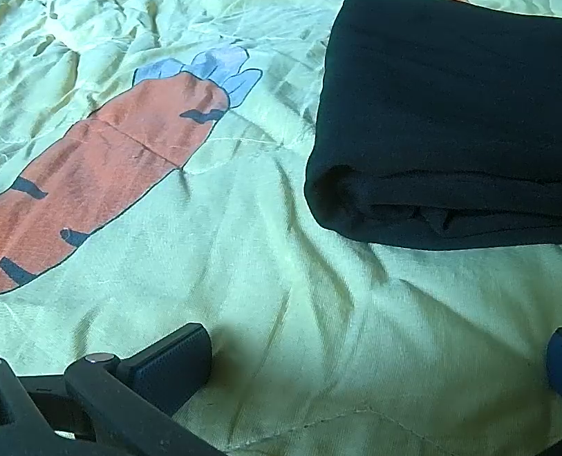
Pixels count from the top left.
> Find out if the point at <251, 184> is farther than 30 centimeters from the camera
No
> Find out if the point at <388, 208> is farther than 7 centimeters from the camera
Yes
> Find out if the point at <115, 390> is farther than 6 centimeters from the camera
Yes
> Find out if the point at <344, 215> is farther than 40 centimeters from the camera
No
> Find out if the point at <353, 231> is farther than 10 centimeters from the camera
Yes
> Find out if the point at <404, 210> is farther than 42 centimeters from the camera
No
